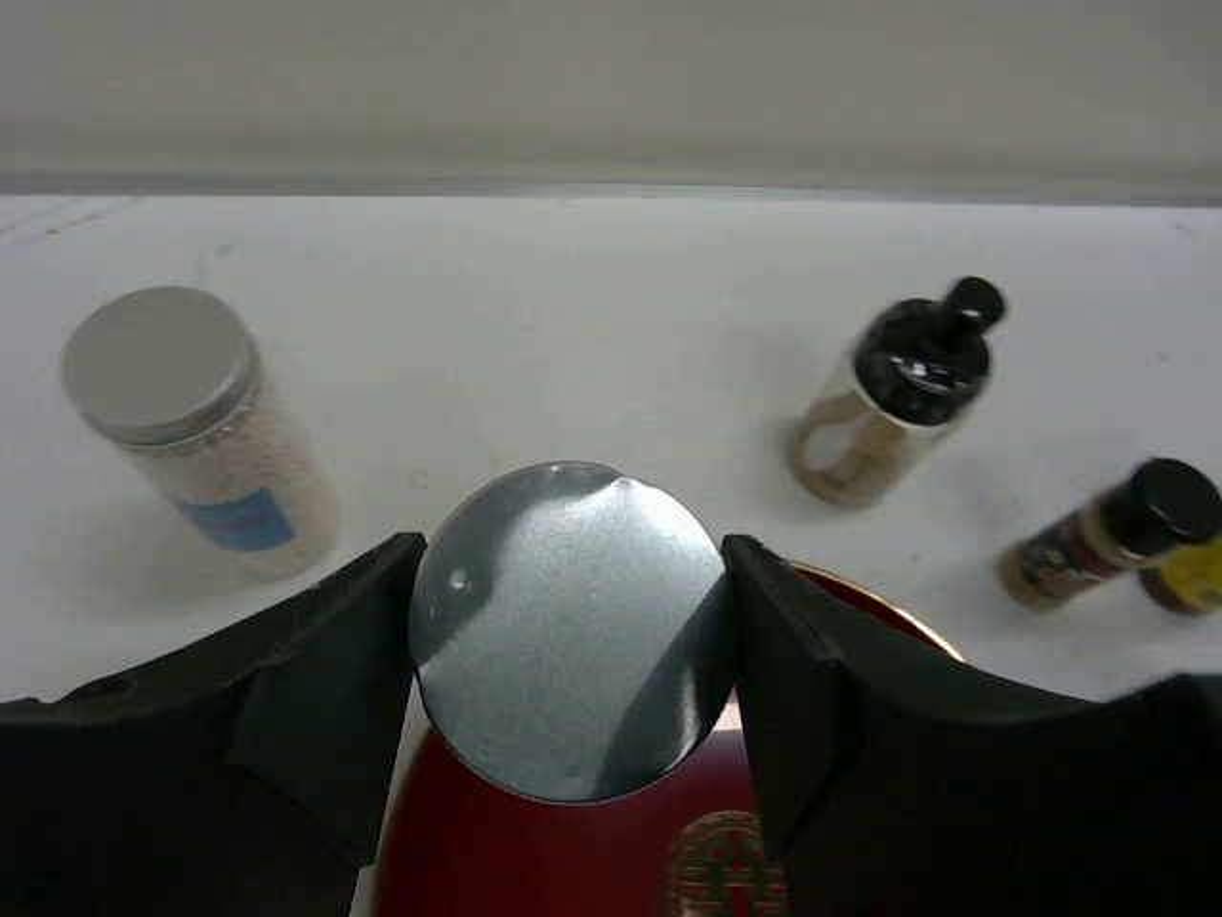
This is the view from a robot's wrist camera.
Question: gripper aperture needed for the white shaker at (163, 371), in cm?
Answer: My estimate is 5.7cm.

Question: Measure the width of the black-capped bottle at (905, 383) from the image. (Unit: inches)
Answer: I'd estimate 2.4in.

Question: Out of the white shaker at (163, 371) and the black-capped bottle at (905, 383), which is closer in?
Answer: the white shaker

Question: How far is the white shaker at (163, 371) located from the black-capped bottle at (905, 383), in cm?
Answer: Straight line: 29.2cm.

